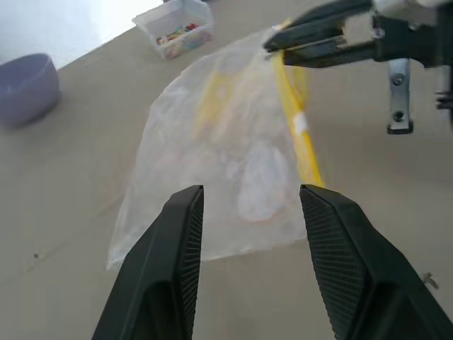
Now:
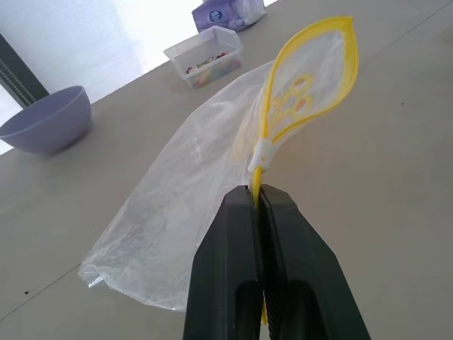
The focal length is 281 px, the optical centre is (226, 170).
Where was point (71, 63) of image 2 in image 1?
[20, 25]
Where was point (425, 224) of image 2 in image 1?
[372, 177]
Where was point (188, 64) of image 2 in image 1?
[158, 34]
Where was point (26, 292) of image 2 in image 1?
[35, 256]
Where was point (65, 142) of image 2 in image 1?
[35, 114]
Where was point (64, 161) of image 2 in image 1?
[37, 134]
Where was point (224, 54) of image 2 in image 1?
[194, 25]
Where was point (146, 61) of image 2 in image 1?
[105, 26]
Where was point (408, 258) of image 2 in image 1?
[359, 202]
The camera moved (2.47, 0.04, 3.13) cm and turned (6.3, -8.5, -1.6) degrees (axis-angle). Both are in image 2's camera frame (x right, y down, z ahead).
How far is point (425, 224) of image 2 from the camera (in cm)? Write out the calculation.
Match in image 1: (372, 177)
Lens distortion: small
Corrected for the turn = (372, 177) rotated by (-6.3, 8.5, 1.6) degrees = (431, 216)
Disparity in y = 216 - 224 = -8 px, too small to triangulate
Estimated depth ≈ 14.4 cm
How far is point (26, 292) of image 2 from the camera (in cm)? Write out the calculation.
Match in image 1: (35, 256)
Lens distortion: small
Corrected for the turn = (35, 256) rotated by (-6.3, 8.5, 1.6) degrees = (82, 277)
Disparity in x = 82 - 26 = 56 px
Pixels from centre = 82 - 226 = -144 px
Depth = (focal length × move right - pixels from centre × move ahead) / disparity = (281 × 2.47 - (-144) × 3.13) / 56 = (694.07 - (-450.72)) / 56 = 1144.79 / 56 = 20.4 cm
